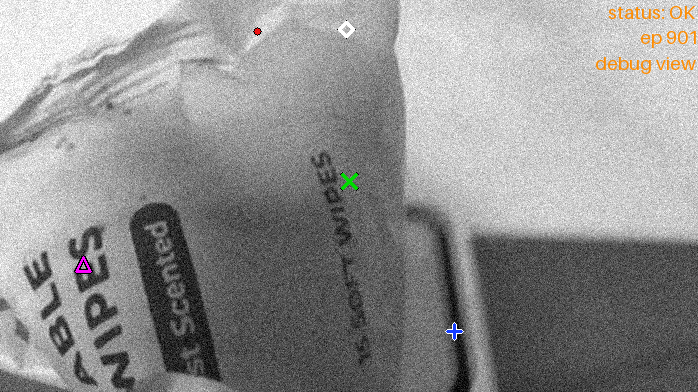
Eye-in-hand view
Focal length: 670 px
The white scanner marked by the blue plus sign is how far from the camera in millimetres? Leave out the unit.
257

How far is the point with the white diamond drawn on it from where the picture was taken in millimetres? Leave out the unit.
91

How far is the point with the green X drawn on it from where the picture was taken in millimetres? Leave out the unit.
82

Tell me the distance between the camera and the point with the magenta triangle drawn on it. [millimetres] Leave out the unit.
71

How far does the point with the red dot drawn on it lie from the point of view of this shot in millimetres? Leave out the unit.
90

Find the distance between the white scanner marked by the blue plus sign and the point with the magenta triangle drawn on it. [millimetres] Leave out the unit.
204

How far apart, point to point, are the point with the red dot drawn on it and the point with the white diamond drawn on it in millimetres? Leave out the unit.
12

